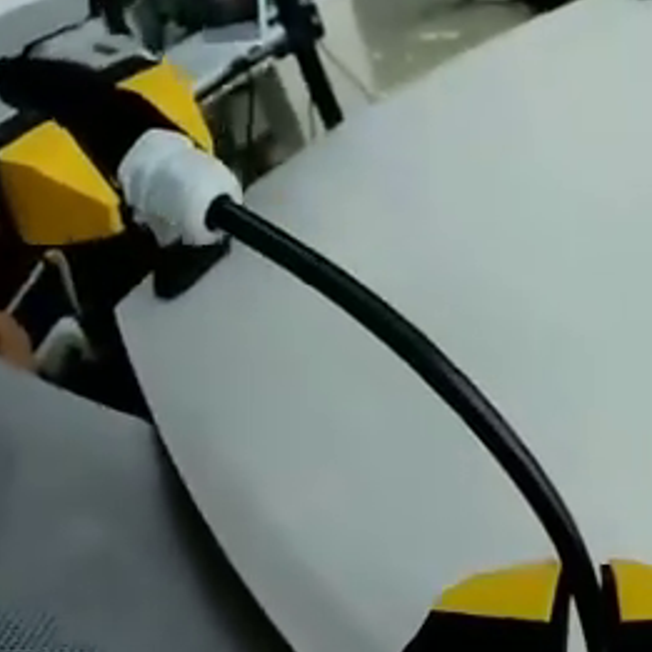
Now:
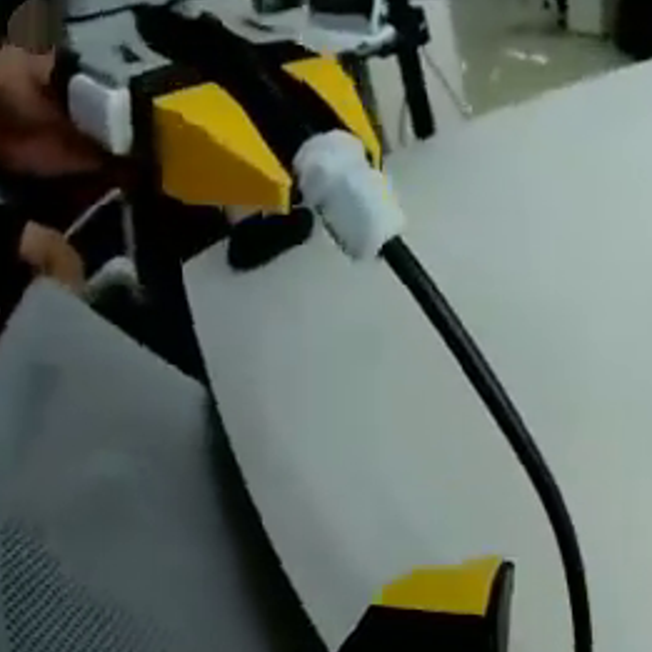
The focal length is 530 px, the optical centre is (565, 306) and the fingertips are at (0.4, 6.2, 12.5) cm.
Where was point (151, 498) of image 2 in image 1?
[112, 548]
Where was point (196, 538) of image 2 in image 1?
[163, 580]
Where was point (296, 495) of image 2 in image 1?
[249, 516]
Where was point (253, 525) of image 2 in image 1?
[218, 557]
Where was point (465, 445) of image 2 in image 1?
[409, 429]
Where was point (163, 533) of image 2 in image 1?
[130, 581]
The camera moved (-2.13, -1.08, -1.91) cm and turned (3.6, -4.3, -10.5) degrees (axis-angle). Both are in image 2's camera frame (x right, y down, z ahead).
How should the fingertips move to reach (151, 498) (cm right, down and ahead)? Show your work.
In image 1: (112, 548)
Lens distortion: too large to triangulate
Depth ≈ 22.0 cm
Right of the camera ≈ -23.9 cm
Down from the camera ≈ 11.1 cm
From the fingertips = (right, down, depth) - fingertips = (-23.9, 11.1, 22.0) - (0.4, 6.2, 12.5) = (-24.3, 4.9, 9.5) cm
Would closing now pinch that exact spot? no
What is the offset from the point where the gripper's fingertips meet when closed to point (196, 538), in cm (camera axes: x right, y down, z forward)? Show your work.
In image 1: (163, 580)
Lens distortion: too large to triangulate
Depth ≈ 23.0 cm
Right of the camera ≈ -21.5 cm
Down from the camera ≈ 13.5 cm
From the fingertips = (right, down, depth) - fingertips = (-21.5, 13.5, 23.0) - (0.4, 6.2, 12.5) = (-21.9, 7.3, 10.5) cm
Would closing now pinch that exact spot? no
